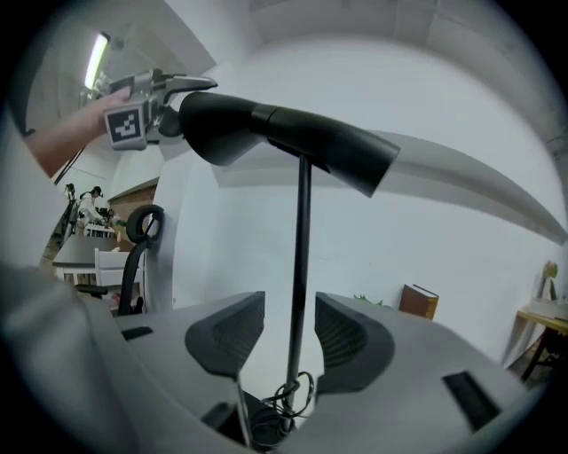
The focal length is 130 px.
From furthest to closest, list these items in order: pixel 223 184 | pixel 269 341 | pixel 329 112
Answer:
pixel 223 184
pixel 269 341
pixel 329 112

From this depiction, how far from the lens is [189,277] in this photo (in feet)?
1.824

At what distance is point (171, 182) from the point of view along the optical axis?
572mm

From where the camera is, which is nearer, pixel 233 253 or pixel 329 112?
pixel 329 112

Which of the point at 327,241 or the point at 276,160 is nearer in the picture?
the point at 327,241

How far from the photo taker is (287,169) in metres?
0.588

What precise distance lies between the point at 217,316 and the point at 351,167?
132 millimetres

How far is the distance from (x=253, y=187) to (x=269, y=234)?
248 millimetres

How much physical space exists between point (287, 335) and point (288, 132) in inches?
25.97

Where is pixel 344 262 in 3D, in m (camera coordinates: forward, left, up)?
(0.463, -0.218, -0.132)

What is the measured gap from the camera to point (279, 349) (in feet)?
1.547

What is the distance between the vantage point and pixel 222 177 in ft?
2.308

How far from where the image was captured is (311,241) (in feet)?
1.669

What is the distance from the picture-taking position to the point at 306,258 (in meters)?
0.104

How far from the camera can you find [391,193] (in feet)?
1.451

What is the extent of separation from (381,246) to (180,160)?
1037 millimetres

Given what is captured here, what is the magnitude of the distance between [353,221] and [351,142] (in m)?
0.444

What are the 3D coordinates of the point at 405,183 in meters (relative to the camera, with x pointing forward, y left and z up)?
(0.428, -0.487, 0.173)

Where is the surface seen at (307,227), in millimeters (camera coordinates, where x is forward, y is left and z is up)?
(107, -18, -1)

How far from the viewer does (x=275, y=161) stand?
0.611 meters

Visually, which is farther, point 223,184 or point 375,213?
point 223,184

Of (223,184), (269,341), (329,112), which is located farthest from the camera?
(223,184)

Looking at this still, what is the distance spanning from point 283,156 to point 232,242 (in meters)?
0.477
